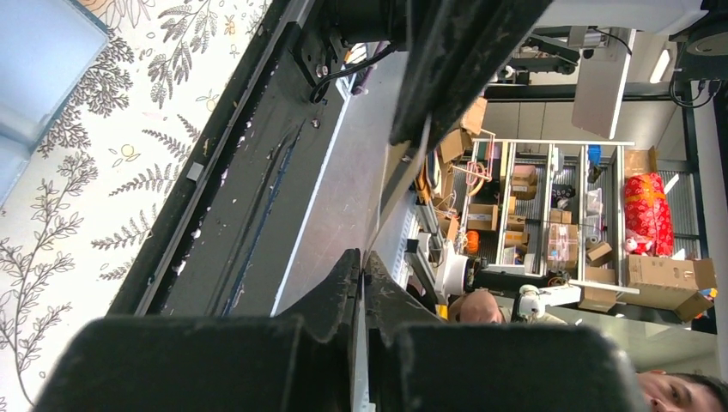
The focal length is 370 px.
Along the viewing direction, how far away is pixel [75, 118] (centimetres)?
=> 18.8 centimetres
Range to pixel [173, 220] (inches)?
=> 9.8 inches
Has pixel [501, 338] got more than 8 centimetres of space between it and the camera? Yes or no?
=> no
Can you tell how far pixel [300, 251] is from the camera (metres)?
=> 0.392 metres
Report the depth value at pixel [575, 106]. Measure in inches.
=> 40.3 inches
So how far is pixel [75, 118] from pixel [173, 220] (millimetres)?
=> 84 millimetres
